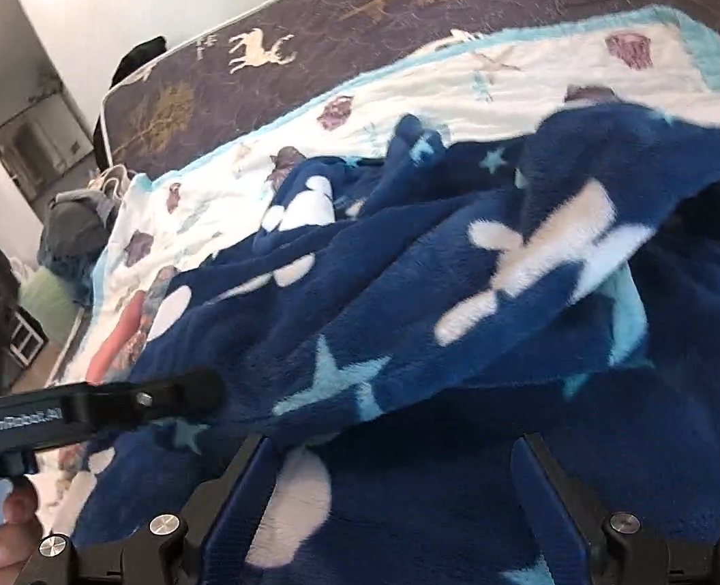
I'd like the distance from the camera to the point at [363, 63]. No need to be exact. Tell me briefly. In camera coordinates, the point at [363, 63] has a depth of 32 inches.
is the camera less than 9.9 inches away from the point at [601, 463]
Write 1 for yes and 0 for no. 1
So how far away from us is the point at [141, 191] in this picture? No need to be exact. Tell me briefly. The range from the camera to the point at [141, 191] is 42 inches.
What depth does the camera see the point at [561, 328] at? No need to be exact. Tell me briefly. The camera sees the point at [561, 328] at a depth of 5 inches.
